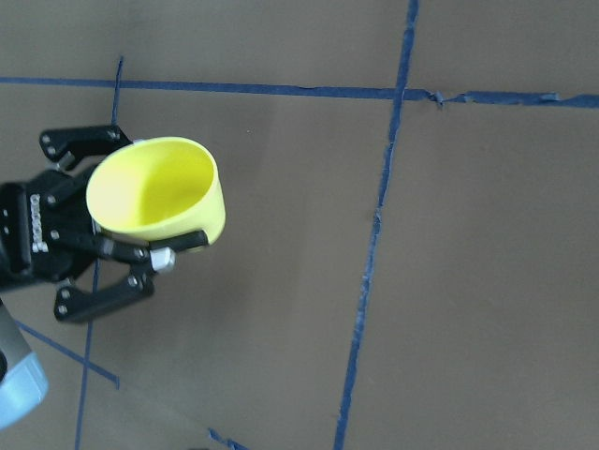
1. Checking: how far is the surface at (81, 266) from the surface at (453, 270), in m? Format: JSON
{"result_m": 0.307}
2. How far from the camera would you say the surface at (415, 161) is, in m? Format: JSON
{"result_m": 0.387}
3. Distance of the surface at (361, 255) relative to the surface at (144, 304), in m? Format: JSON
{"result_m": 0.314}
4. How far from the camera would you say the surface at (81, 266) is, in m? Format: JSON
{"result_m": 0.347}
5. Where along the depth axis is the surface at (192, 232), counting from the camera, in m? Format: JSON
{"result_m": 0.337}
